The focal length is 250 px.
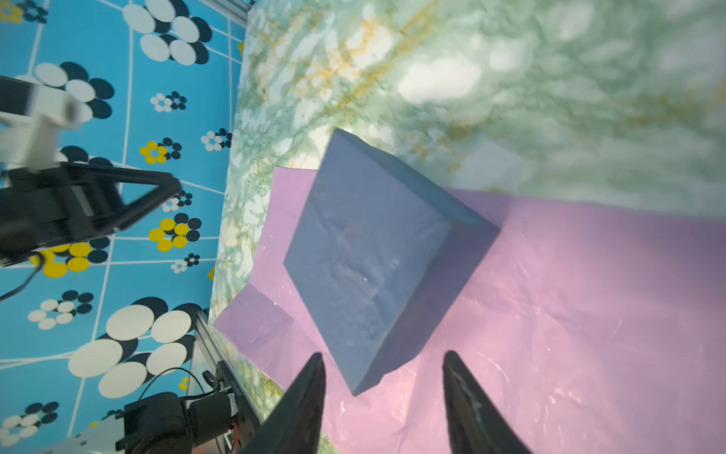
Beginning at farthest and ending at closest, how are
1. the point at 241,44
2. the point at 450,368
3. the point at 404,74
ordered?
the point at 241,44 > the point at 404,74 > the point at 450,368

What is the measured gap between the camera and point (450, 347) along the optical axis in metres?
0.20

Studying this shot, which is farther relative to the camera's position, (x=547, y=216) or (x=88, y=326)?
(x=88, y=326)

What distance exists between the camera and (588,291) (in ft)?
0.49

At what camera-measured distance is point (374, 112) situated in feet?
0.92

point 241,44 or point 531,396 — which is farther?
point 241,44

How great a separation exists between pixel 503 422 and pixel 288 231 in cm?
37.0

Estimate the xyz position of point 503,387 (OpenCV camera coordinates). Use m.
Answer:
(0.082, 0.108, 0.175)

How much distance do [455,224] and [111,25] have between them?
30.02 inches

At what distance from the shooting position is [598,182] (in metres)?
0.15

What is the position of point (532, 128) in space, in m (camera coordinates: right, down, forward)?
(0.101, -0.059, 0.175)

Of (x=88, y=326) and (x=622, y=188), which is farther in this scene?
(x=88, y=326)

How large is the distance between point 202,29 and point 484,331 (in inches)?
31.97

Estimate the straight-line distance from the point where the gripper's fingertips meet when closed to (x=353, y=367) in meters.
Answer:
0.09

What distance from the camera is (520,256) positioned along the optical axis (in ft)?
0.57

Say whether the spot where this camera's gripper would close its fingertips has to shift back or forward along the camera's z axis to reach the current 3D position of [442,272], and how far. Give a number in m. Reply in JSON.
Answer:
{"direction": "forward", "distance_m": 0.056}

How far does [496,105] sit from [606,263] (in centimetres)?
12.3

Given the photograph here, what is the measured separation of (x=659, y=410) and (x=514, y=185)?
0.13 meters

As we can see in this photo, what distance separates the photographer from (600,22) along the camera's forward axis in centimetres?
15.4

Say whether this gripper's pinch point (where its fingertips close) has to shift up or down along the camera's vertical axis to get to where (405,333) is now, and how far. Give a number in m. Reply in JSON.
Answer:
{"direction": "down", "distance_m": 0.020}

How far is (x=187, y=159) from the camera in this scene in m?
0.61

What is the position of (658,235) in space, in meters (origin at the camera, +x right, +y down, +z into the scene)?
(0.143, 0.007, 0.132)

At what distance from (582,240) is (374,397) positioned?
22.1 cm

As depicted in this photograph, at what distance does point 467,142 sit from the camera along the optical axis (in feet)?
0.67

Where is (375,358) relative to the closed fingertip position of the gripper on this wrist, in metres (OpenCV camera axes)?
(-0.005, 0.030, 0.064)

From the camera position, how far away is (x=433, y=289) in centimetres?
15.8

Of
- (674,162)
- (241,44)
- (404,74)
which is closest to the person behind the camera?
(674,162)
